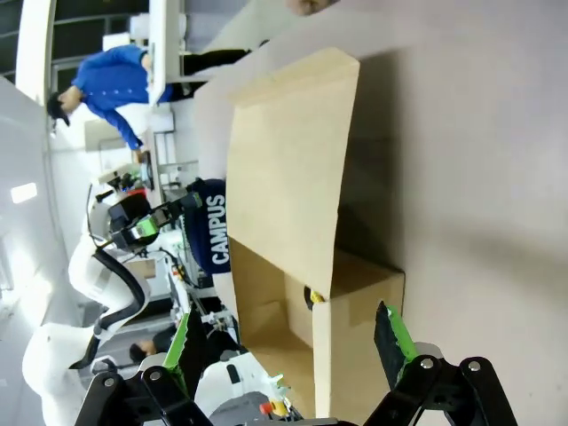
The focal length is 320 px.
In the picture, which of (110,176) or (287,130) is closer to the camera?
(287,130)

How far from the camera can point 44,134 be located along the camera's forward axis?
441.8 centimetres

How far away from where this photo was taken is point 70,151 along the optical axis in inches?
189.76

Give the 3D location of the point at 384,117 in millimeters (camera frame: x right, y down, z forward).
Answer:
(90, -94, 272)

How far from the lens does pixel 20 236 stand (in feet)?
9.842

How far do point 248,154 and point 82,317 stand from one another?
6259 millimetres

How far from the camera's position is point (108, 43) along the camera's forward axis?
366.1 cm

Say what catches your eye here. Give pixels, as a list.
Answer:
- knife [312, 295]

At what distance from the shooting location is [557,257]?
151 millimetres

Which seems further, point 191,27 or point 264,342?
point 191,27

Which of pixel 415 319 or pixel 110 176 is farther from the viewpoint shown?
pixel 110 176

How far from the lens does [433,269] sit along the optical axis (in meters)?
0.251

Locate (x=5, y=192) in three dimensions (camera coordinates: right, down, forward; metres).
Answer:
(-3.168, -0.335, 2.669)

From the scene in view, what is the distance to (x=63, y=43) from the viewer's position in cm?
419.8

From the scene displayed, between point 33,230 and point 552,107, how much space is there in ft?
16.287

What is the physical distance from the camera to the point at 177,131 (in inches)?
206.58

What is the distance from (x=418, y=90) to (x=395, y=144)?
5.4 centimetres

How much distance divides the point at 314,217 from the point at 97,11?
6619 millimetres
